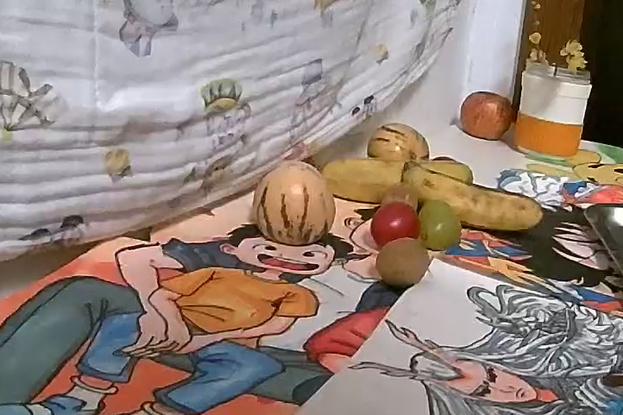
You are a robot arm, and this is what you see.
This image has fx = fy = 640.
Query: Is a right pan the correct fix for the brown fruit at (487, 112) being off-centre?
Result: yes
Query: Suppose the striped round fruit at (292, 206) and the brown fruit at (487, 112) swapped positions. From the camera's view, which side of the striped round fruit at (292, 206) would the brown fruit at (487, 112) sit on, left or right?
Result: left
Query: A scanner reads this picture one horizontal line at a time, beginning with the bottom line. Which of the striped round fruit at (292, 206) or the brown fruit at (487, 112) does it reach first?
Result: the striped round fruit
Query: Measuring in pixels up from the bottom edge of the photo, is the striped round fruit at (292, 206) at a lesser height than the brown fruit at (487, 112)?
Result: yes
